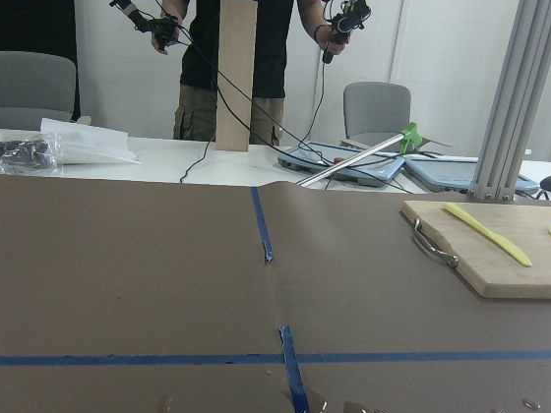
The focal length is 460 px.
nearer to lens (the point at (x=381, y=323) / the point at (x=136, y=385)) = the point at (x=136, y=385)
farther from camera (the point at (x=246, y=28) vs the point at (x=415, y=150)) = the point at (x=415, y=150)
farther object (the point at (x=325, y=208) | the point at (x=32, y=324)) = the point at (x=325, y=208)
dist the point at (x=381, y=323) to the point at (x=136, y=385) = 21.4 cm
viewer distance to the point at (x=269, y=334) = 38.0 cm
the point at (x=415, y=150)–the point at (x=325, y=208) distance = 83.1 cm
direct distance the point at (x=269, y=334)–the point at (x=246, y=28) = 99.8 cm
